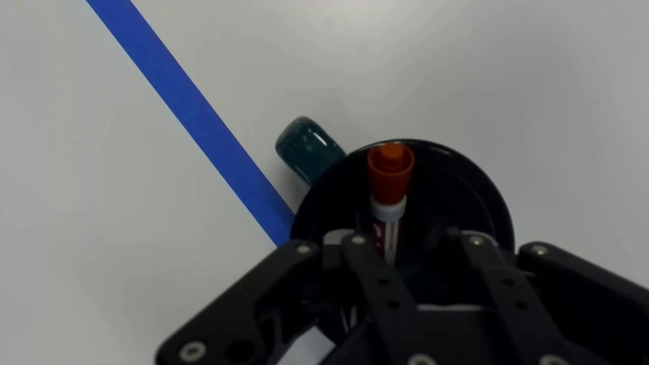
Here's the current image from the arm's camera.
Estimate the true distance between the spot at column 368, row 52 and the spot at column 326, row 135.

approximately 0.101 m

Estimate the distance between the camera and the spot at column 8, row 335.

approximately 0.269 m

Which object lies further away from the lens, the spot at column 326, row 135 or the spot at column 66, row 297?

the spot at column 66, row 297

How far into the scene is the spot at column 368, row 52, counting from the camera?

approximately 0.256 m

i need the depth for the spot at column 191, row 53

approximately 0.256 m

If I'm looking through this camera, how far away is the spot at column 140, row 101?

approximately 0.258 m

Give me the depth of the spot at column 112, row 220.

approximately 0.263 m

